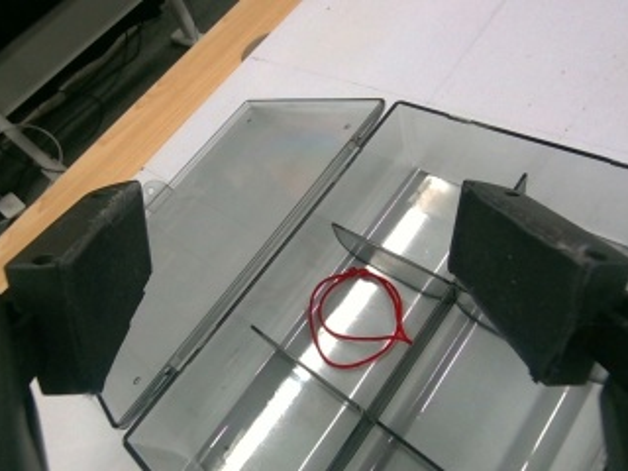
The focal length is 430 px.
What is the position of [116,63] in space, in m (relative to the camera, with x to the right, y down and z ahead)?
(-0.799, -0.695, 1.655)

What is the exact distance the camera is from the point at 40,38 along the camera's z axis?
1290 millimetres

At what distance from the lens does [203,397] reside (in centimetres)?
18.0

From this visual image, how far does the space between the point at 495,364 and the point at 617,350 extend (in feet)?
0.349

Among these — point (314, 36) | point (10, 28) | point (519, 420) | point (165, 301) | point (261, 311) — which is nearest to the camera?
point (519, 420)

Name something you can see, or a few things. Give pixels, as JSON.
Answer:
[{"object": "clear box", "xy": [540, 177]}]

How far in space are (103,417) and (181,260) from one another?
0.091 metres

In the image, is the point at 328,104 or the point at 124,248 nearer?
the point at 124,248

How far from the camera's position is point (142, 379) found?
0.692ft

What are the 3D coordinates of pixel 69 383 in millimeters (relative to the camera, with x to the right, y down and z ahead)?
(-44, 27, 73)

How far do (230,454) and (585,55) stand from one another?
27.5cm

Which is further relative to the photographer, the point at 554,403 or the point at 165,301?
the point at 165,301

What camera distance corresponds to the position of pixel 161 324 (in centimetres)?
22.5

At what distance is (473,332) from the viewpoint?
0.182 m

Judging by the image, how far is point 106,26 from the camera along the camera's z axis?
4.579 feet

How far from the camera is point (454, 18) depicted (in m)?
0.290

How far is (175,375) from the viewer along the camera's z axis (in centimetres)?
16.3

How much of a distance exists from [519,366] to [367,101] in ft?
0.571
